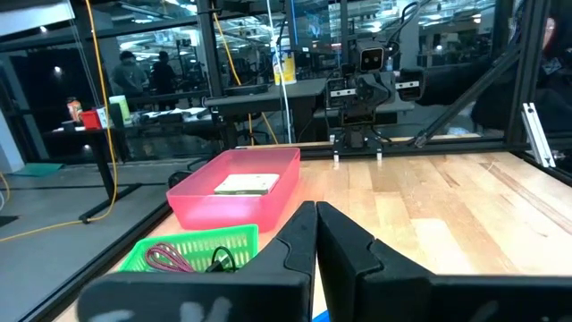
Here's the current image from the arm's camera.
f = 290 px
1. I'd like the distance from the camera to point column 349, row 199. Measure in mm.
It's about 533 mm away.
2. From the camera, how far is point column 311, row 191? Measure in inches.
Close to 23.0 in.
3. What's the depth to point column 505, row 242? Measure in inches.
That's 14.6 in.
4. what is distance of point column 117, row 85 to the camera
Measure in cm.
Around 348.3 cm.
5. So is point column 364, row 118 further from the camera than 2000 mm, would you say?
No.
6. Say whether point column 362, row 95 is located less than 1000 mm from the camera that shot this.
Yes.
